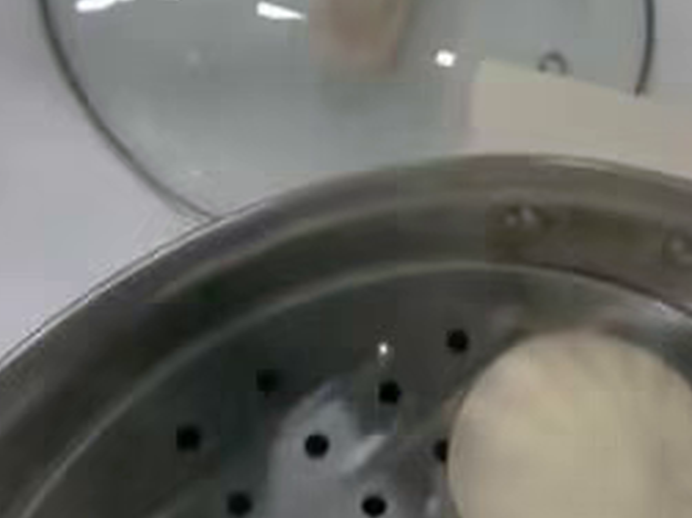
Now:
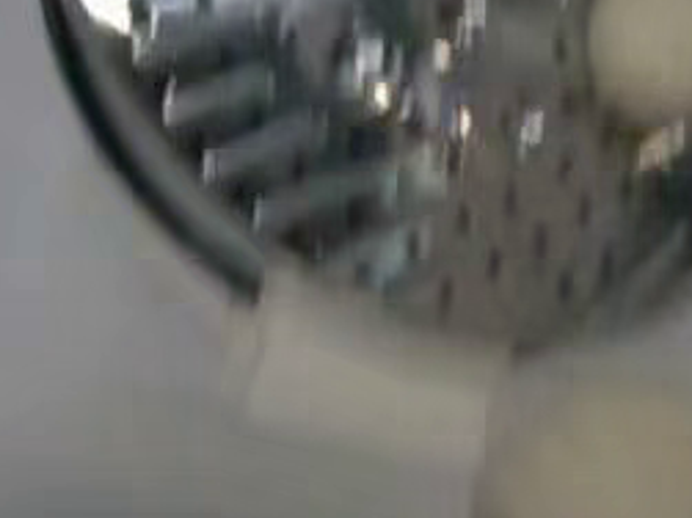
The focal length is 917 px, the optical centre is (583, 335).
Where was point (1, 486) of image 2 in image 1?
out of view
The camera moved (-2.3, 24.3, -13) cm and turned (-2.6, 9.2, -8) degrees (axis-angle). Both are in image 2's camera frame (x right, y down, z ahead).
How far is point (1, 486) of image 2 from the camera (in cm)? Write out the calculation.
Same point in image 1: out of view, so can't triangulate
Depth by eye ≈ 41.9 cm
